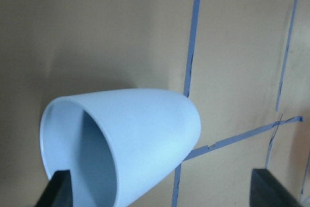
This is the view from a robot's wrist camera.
Where's the cup at pixel x=128, y=149 relative to you, gripper frame, all three ways?
Left: 18 mm; up: 11 mm; forward: 8 mm.

